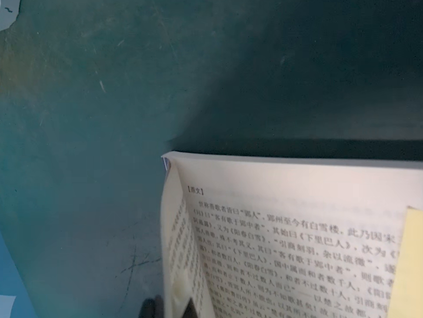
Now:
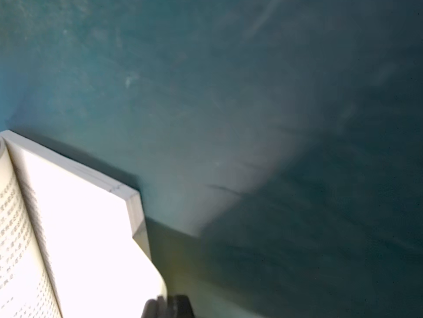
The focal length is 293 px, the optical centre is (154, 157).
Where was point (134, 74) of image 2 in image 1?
[291, 53]
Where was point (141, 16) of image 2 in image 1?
[306, 6]
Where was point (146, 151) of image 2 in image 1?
[297, 115]
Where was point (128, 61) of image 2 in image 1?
[285, 44]
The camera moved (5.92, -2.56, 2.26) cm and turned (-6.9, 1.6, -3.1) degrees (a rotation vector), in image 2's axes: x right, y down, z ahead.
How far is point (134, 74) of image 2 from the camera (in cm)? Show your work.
Match in image 1: (291, 53)
Lens distortion: small, but non-square pixels can throw off triangulation
Estimated depth ≈ 8.8 cm
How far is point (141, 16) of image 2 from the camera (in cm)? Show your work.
Match in image 1: (306, 6)
Lens distortion: small, but non-square pixels can throw off triangulation
Estimated depth ≈ 7.9 cm
